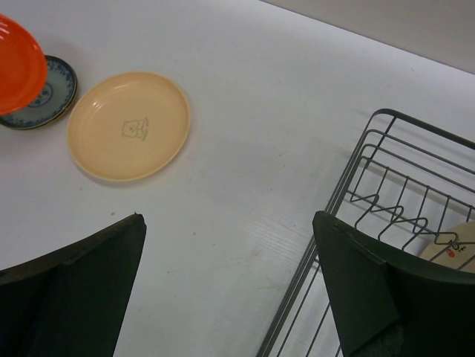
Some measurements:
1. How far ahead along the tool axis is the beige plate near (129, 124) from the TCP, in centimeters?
About 30.2 cm along the axis.
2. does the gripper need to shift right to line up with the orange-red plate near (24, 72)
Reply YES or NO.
NO
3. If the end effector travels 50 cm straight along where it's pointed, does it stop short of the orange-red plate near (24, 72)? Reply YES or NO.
NO
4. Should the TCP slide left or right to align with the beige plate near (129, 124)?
The beige plate near (129, 124)? left.
